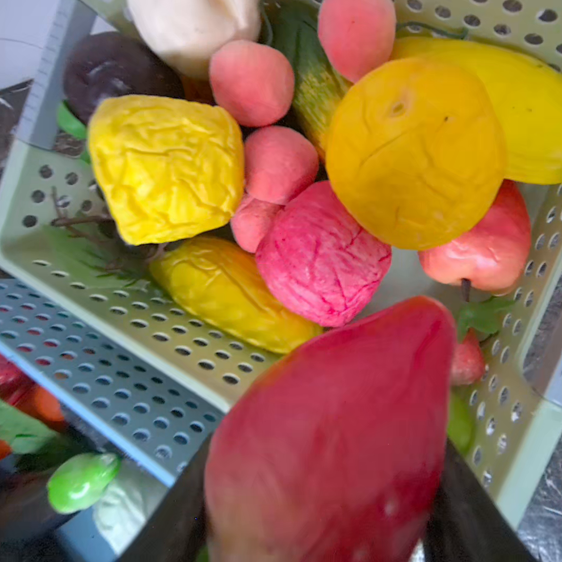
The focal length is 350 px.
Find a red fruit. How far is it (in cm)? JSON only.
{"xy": [327, 448], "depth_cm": 6.8}
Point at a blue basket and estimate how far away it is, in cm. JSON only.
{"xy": [130, 401], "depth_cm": 20.5}
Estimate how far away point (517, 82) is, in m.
0.165
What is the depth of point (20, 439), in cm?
23.8
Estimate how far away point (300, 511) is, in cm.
6.3
